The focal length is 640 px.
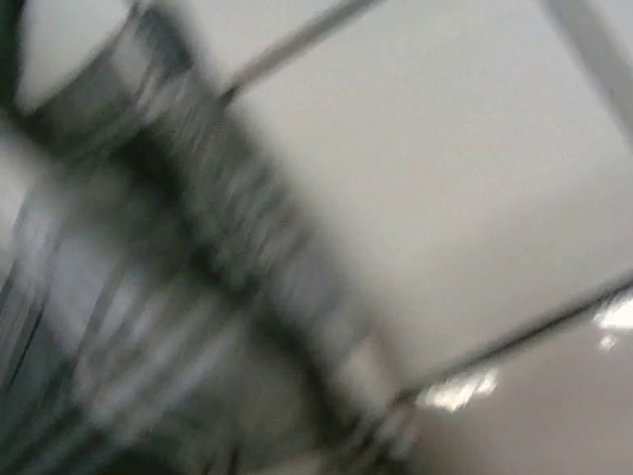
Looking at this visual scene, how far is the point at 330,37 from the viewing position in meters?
0.179

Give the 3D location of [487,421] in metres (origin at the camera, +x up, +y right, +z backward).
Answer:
(-0.045, 0.041, -0.150)

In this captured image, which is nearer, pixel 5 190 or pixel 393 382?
pixel 393 382

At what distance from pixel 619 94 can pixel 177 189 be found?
0.118 metres

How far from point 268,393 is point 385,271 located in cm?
4.5

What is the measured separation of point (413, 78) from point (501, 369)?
0.256 feet

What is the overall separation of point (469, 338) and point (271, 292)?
0.177 feet

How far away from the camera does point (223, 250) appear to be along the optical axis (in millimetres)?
179

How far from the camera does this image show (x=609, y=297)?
146mm

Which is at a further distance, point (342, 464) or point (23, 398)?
point (23, 398)

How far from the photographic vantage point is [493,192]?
0.158m

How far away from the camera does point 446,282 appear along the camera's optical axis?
0.158 metres

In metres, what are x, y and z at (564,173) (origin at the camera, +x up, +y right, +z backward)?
(0.015, 0.060, -0.154)

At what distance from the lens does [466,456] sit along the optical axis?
0.491ft

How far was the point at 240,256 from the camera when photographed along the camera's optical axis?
0.177 metres

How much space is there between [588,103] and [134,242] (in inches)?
5.01

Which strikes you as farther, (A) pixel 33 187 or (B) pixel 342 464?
(A) pixel 33 187

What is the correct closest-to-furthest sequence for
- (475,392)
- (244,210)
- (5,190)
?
1. (475,392)
2. (244,210)
3. (5,190)

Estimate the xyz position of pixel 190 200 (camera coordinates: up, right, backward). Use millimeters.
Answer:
(10, -36, -184)

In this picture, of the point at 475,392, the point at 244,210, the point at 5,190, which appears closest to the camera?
the point at 475,392

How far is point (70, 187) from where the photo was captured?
0.650 ft

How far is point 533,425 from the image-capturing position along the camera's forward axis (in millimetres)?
146
